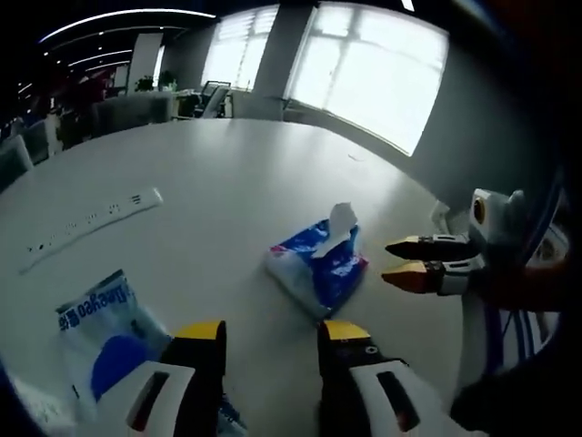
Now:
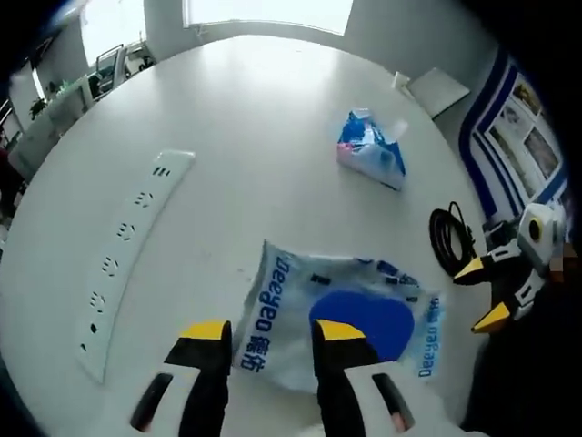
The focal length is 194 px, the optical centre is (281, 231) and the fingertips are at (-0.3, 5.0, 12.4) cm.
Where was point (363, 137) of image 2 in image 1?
[310, 247]
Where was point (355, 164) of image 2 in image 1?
[273, 268]
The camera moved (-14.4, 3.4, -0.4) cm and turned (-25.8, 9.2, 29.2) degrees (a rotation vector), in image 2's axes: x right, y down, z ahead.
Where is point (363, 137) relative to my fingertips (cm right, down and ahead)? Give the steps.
In image 1: (310, 247)
Lens distortion: too large to triangulate
Estimated depth ≈ 22.0 cm
Right of the camera ≈ 10.9 cm
Down from the camera ≈ -12.4 cm
From the fingertips = (right, down, depth) − fingertips = (10.9, -12.4, 22.0) − (-0.3, 5.0, 12.4) = (11.2, -17.4, 9.6) cm
Would closing now pinch that exact spot? no
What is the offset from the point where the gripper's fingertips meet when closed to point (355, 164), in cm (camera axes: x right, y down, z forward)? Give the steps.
In image 1: (273, 268)
Lens distortion: small
Without the rotation = (273, 268) rotated by (25.8, -9.2, -29.2) degrees = (239, 190)
Parallax in x = 239 − 355 = -116 px
Pixels from centre = 239 − 281 = -42 px
Depth = (focal length × move right − pixels from centre × move ahead) ÷ parallax = (194 × (-14.4) − (-42) × (-0.4)) ÷ (-116) = (-2793.6 − 16.8) ÷ (-116) = -2810.4 ÷ (-116) = 24.2 cm
Right of the camera ≈ 10.1 cm
Down from the camera ≈ -9.2 cm
From the fingertips = (right, down, depth) − fingertips = (10.1, -9.2, 24.2) − (-0.3, 5.0, 12.4) = (10.4, -14.2, 11.8) cm
Would closing now pinch that exact spot? no
